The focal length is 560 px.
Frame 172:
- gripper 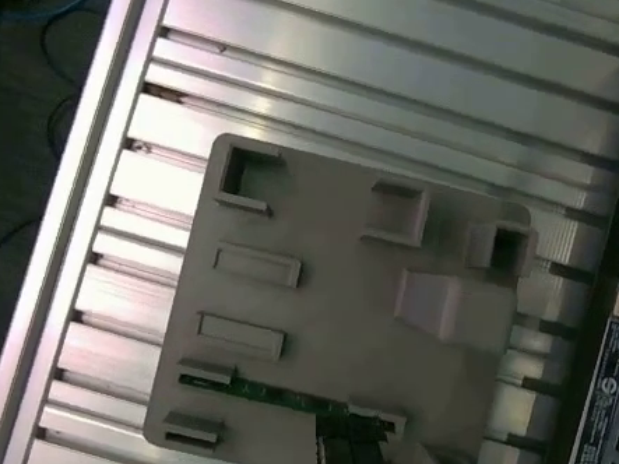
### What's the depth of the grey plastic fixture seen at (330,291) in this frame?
14.2 in

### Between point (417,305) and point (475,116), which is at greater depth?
point (475,116)

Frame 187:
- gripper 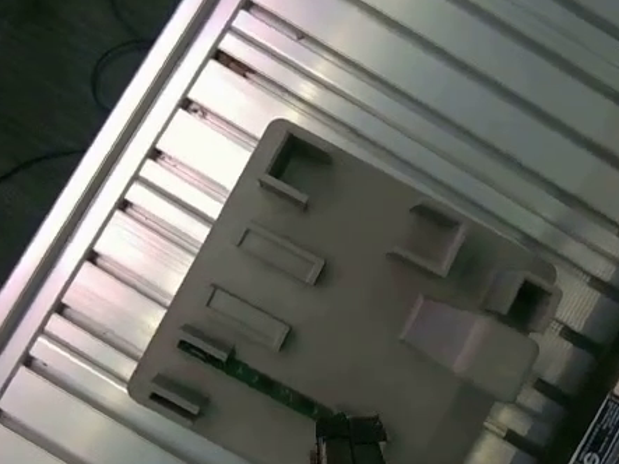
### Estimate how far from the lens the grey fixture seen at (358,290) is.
14.2 in

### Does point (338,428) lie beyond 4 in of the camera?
yes

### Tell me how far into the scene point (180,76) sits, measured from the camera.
14.6 in

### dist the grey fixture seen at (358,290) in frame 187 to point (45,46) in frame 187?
43.8 in

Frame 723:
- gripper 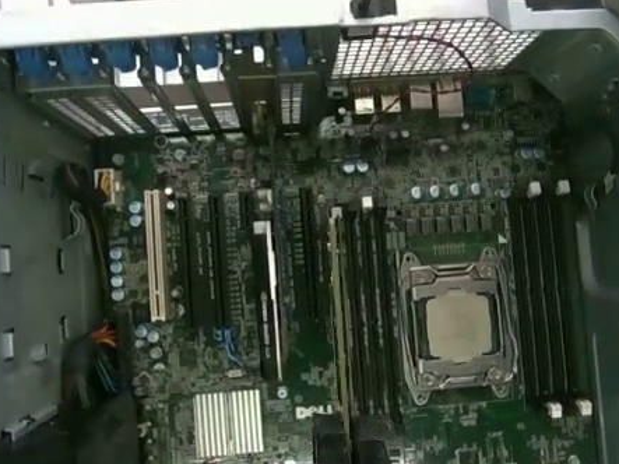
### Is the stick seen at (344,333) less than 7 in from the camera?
no

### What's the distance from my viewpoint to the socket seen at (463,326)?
14.7 in

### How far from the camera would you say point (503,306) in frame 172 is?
8.9 in

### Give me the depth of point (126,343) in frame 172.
14.4 in

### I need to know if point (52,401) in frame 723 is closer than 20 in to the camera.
yes

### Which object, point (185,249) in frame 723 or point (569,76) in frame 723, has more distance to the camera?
point (185,249) in frame 723

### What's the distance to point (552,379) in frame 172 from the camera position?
14.6 in

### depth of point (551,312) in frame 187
12.9 in

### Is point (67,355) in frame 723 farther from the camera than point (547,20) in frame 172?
no

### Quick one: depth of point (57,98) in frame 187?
46.6 in

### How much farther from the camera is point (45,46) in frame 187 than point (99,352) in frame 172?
32.4 in

